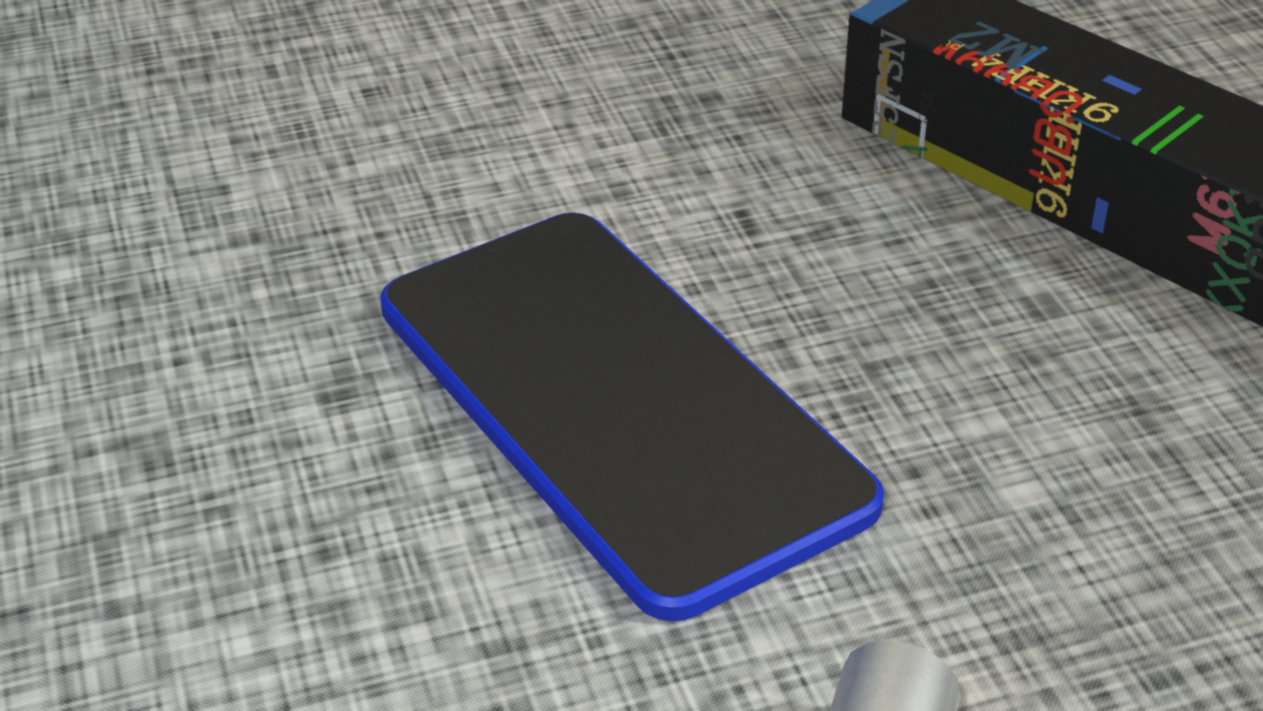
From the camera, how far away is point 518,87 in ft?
2.115

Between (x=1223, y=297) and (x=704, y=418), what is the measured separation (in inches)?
6.31

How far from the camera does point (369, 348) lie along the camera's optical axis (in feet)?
1.780

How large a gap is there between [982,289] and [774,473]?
0.354 ft

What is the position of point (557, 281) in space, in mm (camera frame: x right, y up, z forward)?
(-21, 21, 551)

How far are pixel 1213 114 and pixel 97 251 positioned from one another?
1.092 feet

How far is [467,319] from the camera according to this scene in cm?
53.9

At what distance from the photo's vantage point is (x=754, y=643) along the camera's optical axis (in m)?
0.459

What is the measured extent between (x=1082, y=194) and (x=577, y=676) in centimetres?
22.5

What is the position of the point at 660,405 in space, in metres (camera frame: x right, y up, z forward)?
(0.008, -0.013, 0.511)

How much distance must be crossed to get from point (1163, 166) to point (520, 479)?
0.668ft

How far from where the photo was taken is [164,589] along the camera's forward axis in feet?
1.553

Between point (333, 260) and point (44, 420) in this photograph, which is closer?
point (44, 420)

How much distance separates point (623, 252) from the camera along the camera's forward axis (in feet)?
1.843

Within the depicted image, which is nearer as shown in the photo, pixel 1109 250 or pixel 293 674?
pixel 293 674

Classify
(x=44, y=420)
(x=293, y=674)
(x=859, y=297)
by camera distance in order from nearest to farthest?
1. (x=293, y=674)
2. (x=44, y=420)
3. (x=859, y=297)

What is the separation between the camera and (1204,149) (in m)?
0.543

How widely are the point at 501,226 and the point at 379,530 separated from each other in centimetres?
13.1

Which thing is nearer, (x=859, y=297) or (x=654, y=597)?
(x=654, y=597)

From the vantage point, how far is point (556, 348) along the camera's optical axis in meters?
0.529

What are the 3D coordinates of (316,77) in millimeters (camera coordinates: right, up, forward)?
(-107, 94, 650)

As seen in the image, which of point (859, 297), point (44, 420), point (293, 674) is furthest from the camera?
point (859, 297)

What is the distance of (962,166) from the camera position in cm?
59.9
